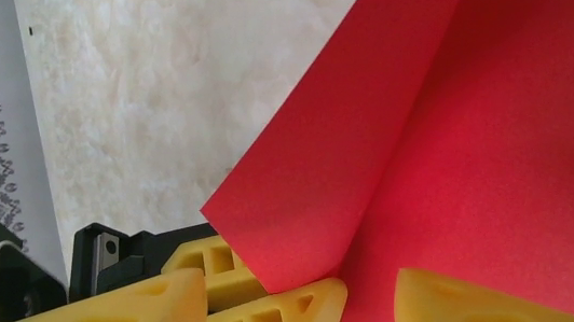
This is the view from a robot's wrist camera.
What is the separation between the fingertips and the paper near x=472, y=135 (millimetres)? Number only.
65
